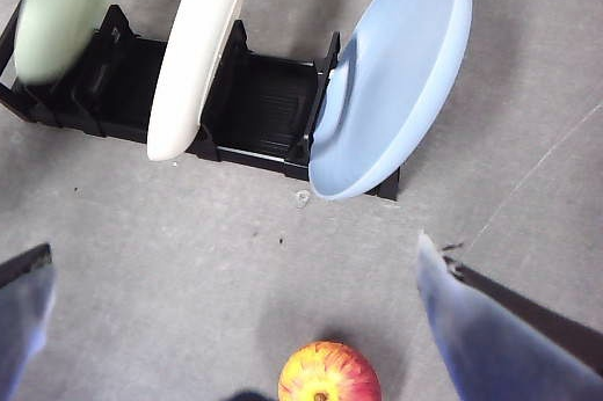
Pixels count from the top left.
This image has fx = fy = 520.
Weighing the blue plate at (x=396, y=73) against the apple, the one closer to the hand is the apple.
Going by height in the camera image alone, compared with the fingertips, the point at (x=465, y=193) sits higher.
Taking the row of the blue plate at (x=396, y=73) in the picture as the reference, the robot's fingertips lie below it.
